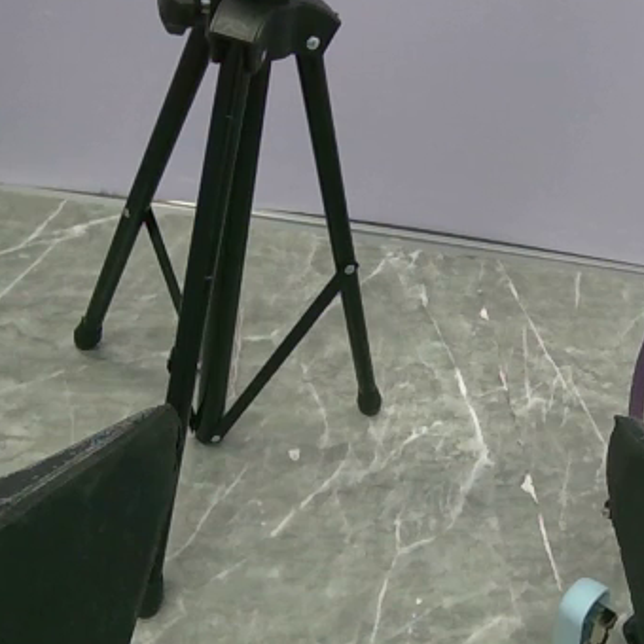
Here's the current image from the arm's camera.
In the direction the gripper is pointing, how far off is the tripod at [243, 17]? 0.209 m.
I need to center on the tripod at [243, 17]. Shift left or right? Left.
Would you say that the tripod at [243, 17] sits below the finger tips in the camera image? No.
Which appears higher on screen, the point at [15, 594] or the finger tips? The finger tips.
